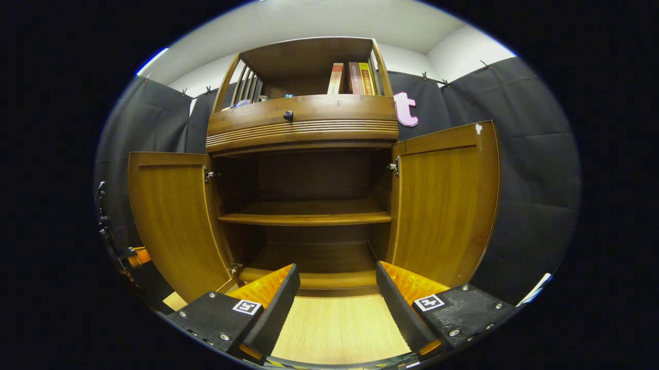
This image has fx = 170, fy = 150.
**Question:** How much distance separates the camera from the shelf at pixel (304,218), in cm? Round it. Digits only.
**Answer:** 50

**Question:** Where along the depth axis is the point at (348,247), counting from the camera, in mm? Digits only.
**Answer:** 880

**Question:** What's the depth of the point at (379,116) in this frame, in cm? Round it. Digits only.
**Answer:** 39

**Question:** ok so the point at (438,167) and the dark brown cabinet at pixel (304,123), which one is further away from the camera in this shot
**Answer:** dark brown cabinet at pixel (304,123)

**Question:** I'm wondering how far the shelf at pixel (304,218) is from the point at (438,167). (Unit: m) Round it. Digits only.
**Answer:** 0.40

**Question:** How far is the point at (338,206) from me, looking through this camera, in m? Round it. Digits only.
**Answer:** 0.64

